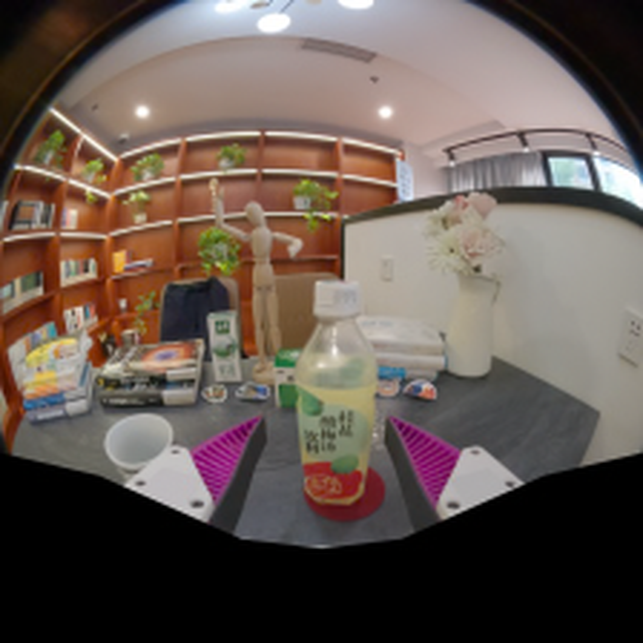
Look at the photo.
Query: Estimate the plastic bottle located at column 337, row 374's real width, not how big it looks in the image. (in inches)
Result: My estimate is 2.0 inches.
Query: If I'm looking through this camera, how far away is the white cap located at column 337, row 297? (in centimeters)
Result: About 15.7 centimeters.
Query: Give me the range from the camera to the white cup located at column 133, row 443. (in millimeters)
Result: 171 millimeters or so.
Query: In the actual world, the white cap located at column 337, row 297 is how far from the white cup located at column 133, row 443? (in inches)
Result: Roughly 9.6 inches in a straight line.
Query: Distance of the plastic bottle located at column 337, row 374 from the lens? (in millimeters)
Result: That's 153 millimeters.
